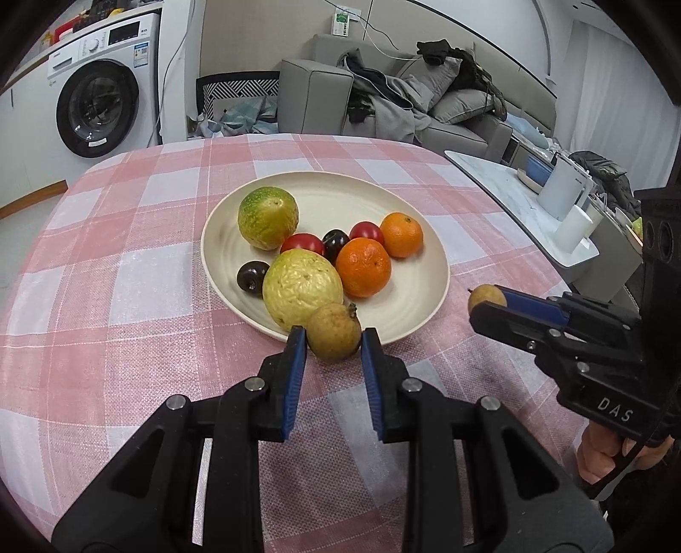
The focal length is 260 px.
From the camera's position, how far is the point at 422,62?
1.094m

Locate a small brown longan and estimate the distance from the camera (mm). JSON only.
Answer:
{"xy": [334, 333], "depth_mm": 111}

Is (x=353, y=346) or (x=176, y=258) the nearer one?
(x=353, y=346)

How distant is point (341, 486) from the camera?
0.103 m

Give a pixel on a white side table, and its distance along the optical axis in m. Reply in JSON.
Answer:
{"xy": [532, 204], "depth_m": 0.701}

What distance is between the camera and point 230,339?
15.4 cm

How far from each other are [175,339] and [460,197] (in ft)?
1.304

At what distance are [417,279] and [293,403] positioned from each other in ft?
0.523

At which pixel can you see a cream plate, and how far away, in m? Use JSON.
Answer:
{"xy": [409, 298], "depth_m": 0.198}

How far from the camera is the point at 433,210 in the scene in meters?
0.311

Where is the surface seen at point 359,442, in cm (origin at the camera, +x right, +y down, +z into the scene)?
(1.4, 9.9, 12.3)

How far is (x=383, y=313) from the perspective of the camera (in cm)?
18.5

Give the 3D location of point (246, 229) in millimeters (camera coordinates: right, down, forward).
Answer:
(-63, -27, 180)

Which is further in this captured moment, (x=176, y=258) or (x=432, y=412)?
(x=176, y=258)

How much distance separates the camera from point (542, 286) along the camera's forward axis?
0.251 metres

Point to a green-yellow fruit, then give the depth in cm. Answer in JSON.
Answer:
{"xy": [268, 218], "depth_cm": 17.3}

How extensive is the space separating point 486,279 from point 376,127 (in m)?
0.995

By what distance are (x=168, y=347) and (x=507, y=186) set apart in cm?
99.3

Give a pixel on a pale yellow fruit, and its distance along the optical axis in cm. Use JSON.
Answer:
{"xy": [302, 287], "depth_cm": 13.3}

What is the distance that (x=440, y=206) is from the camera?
0.322 m

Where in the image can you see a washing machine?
(102, 85)

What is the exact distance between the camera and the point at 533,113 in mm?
1862

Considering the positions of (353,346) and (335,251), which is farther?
(335,251)
